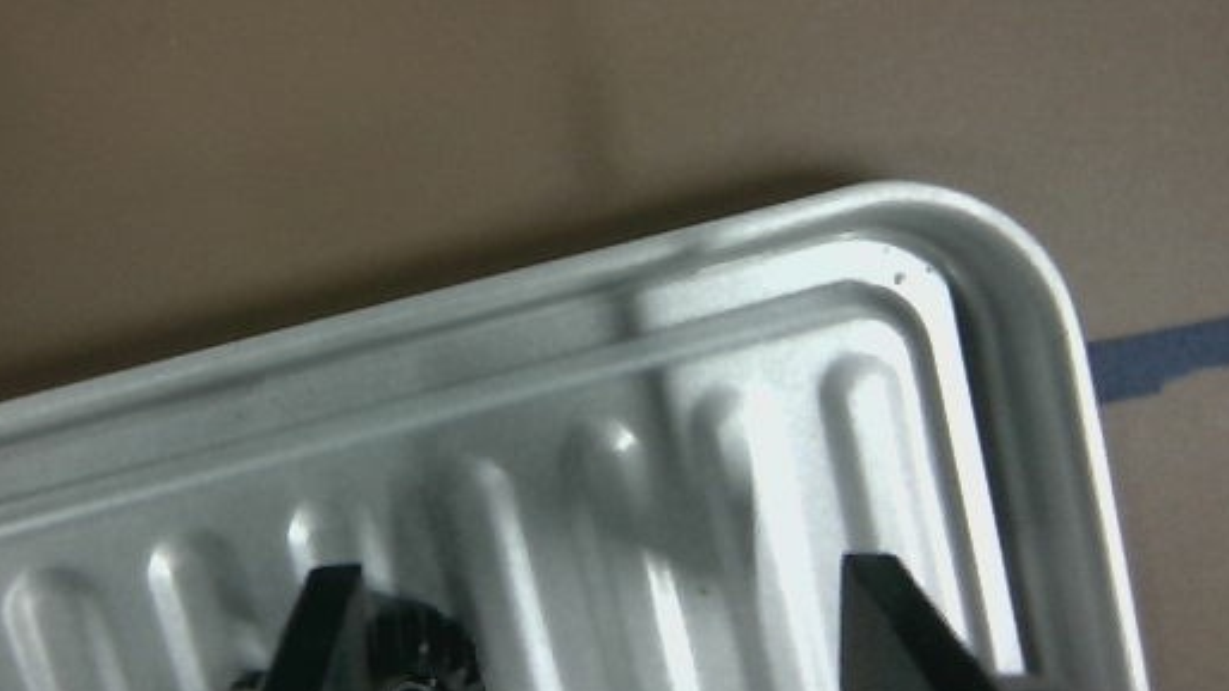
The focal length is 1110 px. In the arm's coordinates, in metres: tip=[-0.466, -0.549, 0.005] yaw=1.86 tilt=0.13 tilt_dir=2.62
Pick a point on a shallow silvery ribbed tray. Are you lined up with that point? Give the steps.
Shallow silvery ribbed tray: pixel (465, 316)
Spot straight below the gripper: (595, 595)
Error right in the picture ≈ -0.018 m
Error up in the picture ≈ 0.043 m
Picture right, in the arm's axes = (cos(yaw), sin(yaw)) = (cos(1.86), sin(1.86)) = (-0.285, 0.958)
Picture up, in the arm's axes = (-sin(yaw), cos(yaw)) = (-0.958, -0.285)
Move = error right * picture right + error up * picture up = -0.018 * (-0.285, 0.958) + 0.043 * (-0.958, -0.285) = (-0.036, -0.029) m
Target = tip + move = (-0.466, -0.549) + (-0.036, -0.029) = (-0.502, -0.578) m
Length of the move = sqrt((-0.036)^2 + (-0.029)^2) = 0.046 m
Lined up (within 0.02 m)? 0.046 >= 0.02, so no
